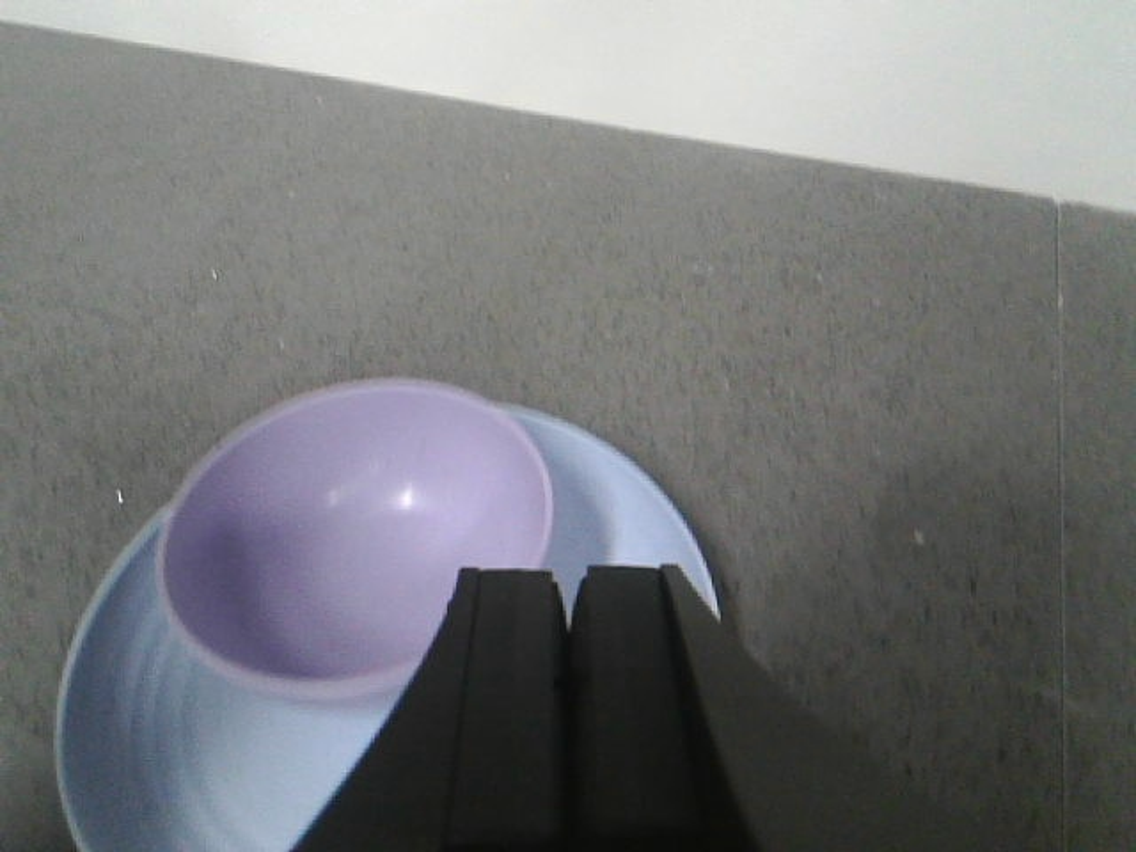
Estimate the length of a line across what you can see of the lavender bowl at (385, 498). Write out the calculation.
Actual size ≈ 13.2 cm
Edge pixels: (203, 658), (493, 405)
Size in pixels = √((493 − 203)² + (658 − 405)²) = 385 px
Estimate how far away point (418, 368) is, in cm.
44.7
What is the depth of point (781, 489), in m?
0.388
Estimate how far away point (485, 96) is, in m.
0.648
